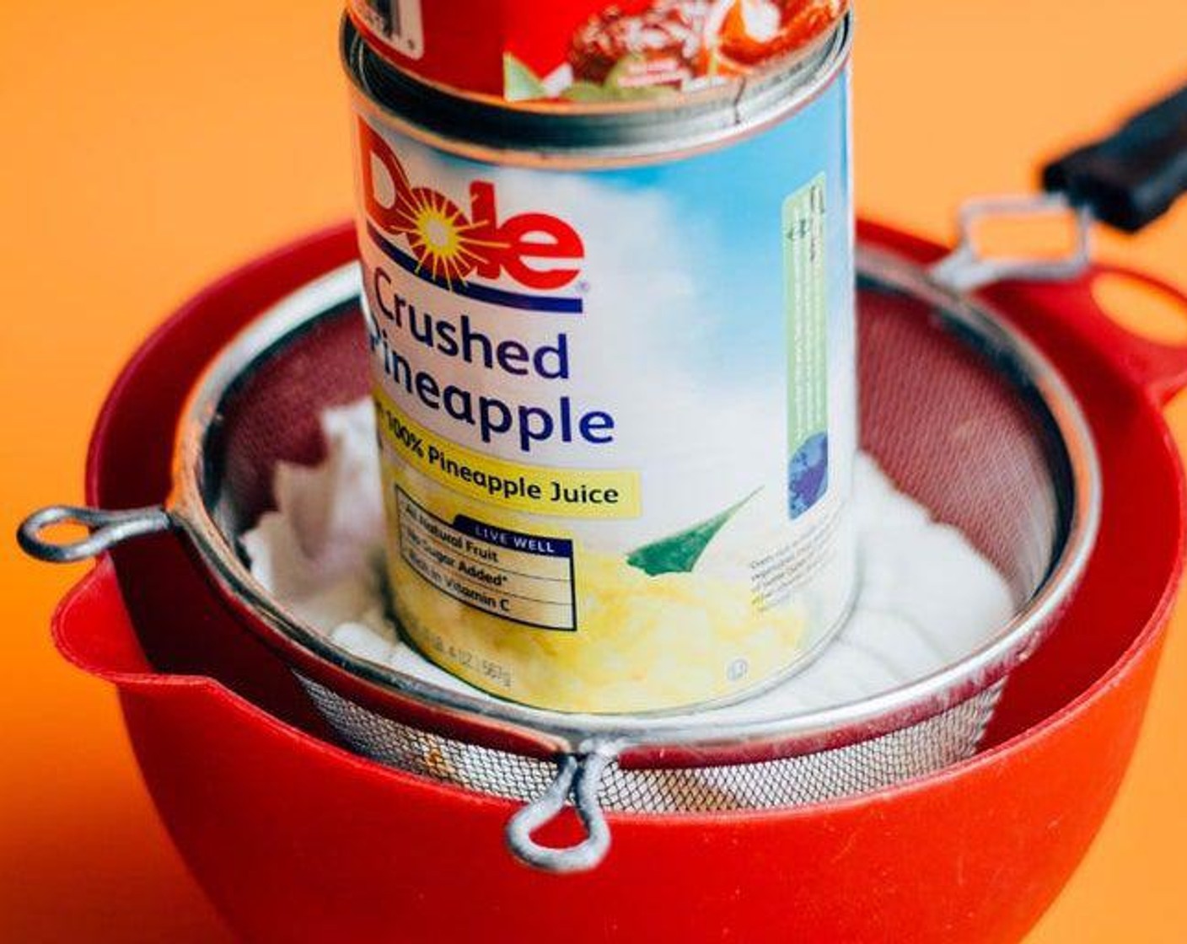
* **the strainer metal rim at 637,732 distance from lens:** 0.630 meters.
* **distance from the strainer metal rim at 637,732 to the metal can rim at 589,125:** 0.105 meters.
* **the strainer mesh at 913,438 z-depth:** 0.774 meters.
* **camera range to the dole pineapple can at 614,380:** 0.625 meters.
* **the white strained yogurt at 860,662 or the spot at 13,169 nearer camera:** The white strained yogurt at 860,662.
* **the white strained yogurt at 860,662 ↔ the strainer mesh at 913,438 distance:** 0.096 meters.
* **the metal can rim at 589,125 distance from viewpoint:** 0.602 meters.
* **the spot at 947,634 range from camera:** 0.710 meters.
